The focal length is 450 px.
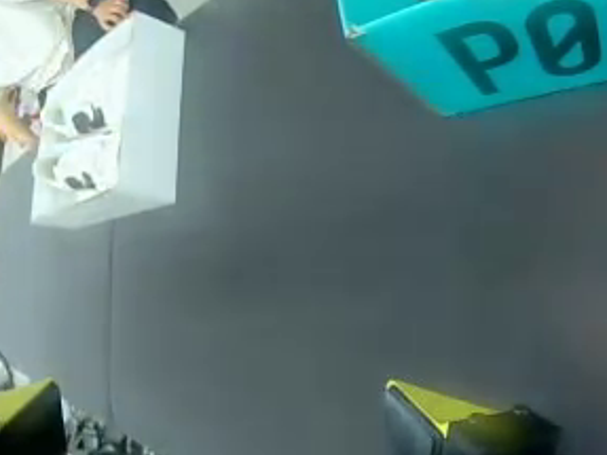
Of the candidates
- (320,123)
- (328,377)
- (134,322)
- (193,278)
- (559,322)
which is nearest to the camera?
(559,322)

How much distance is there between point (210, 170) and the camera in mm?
577

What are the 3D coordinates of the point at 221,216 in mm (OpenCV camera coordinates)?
(-104, -13, 556)

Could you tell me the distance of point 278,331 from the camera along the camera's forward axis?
0.476 m

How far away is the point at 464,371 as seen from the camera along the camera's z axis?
1.136 feet

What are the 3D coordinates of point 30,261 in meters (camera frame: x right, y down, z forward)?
(-0.722, 0.092, 1.032)

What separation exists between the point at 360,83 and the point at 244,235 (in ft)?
0.725

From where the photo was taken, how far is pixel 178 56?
2.132 ft

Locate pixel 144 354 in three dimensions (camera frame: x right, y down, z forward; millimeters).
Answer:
(-237, 195, 632)

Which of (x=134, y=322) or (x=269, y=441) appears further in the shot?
(x=134, y=322)

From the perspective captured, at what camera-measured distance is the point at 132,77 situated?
0.574 m

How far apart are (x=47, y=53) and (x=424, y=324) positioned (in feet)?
4.763

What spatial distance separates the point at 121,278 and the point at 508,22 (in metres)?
0.668

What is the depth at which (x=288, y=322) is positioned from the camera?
1.541ft

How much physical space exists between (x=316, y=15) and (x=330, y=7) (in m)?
0.022

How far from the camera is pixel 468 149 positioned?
366mm

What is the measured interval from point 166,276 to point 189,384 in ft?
0.523

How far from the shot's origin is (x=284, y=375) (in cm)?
46.3

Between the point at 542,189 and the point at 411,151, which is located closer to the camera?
the point at 542,189

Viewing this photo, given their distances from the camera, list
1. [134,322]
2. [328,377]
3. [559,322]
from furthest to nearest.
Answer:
[134,322] → [328,377] → [559,322]

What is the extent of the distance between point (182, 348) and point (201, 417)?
0.327ft

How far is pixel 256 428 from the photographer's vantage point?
47.8 centimetres
